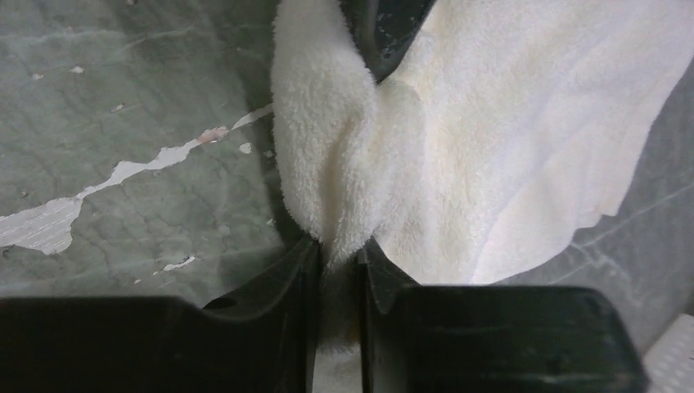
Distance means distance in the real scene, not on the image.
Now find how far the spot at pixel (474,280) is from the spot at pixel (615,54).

13.9 cm.

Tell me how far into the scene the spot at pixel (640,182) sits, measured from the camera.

30.9 cm.

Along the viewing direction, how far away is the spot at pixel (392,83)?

13.3 cm.

